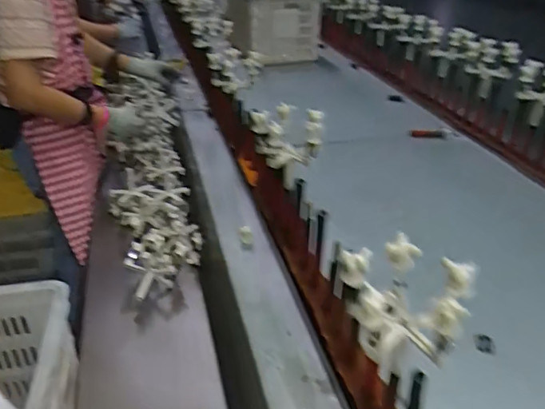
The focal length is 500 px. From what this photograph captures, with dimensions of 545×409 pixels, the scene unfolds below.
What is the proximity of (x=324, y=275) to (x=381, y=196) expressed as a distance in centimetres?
63.2

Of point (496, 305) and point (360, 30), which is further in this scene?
point (360, 30)

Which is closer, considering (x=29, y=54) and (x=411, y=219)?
(x=29, y=54)

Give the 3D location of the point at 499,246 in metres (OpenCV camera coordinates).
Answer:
(0.602, 0.111, 1.327)

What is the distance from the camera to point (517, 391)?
1348mm

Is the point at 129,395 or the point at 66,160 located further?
the point at 66,160

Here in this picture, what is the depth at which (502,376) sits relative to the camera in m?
1.371

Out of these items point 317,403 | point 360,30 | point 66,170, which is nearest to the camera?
point 317,403

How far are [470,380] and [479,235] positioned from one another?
1.396 ft

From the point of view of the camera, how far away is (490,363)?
1384 millimetres

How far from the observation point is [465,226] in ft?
4.448

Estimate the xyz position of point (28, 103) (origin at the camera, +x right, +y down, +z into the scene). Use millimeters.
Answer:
(-597, -247, 1222)

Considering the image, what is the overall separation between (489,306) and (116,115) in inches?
45.33

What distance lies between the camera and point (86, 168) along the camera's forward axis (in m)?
1.331

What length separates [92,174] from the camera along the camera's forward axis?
133.6 cm

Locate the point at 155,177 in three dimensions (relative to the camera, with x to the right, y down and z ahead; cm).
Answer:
(-32.6, -7.5, 139.3)

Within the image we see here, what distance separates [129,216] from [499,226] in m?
0.955

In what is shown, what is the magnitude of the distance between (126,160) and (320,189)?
627 millimetres

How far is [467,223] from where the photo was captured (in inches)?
53.22

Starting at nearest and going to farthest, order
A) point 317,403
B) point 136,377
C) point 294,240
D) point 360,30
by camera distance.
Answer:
point 317,403 → point 294,240 → point 136,377 → point 360,30

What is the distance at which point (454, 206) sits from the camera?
53.11 inches

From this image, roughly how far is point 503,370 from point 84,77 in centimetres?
137.3

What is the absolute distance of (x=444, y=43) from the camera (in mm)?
1310
